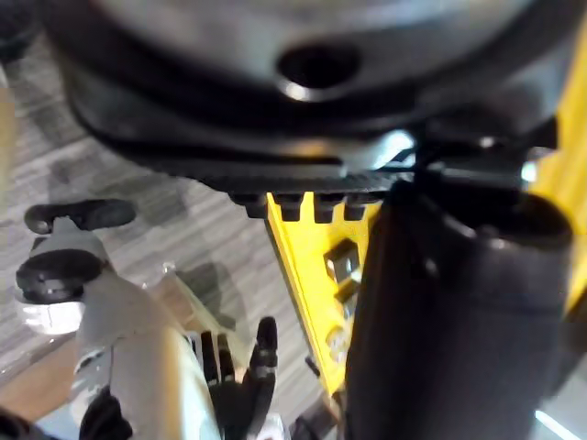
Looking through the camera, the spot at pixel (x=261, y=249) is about 1059mm away.
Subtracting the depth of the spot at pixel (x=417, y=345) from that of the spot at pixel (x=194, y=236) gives 775mm.
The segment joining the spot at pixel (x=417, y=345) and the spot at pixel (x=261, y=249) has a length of 1022mm.
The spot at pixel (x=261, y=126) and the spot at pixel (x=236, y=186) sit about 34mm from each other.
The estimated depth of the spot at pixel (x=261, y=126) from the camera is 47mm.
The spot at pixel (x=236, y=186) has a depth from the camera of 78mm.
